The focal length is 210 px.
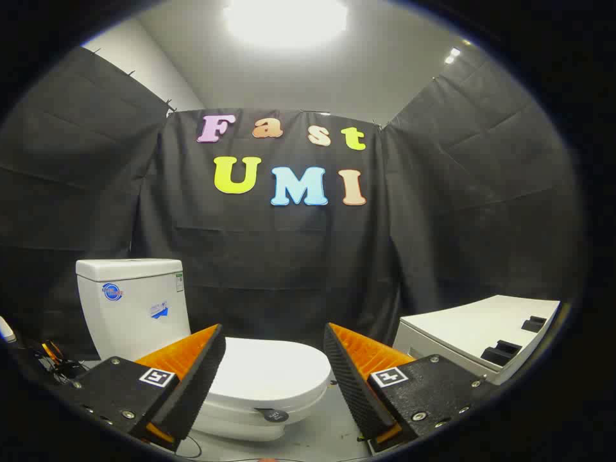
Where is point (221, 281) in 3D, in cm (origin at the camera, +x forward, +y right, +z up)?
(128.0, -58.4, -39.6)

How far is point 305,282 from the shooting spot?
1.354 metres

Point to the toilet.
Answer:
(228,361)

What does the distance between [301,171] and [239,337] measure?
4.831 ft

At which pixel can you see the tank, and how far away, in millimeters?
(133,308), 332 millimeters

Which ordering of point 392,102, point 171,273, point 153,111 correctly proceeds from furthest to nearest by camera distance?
1. point 392,102
2. point 153,111
3. point 171,273

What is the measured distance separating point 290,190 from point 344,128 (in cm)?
86.9

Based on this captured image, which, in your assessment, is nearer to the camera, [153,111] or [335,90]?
[153,111]

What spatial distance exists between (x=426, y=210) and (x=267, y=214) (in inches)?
41.79

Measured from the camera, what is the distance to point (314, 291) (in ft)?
4.428

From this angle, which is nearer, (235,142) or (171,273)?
(171,273)

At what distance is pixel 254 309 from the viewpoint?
4.178 feet

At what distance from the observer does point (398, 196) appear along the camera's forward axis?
53.67 inches

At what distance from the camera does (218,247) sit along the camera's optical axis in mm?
1326

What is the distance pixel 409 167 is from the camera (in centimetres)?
127.0

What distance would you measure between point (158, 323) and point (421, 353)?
681 mm

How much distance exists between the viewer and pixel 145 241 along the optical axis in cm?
110.4

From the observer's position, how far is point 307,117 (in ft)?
5.291

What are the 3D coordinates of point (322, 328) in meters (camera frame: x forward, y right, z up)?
(1.312, 0.123, -0.784)

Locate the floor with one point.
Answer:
(326, 430)

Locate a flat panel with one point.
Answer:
[480, 333]
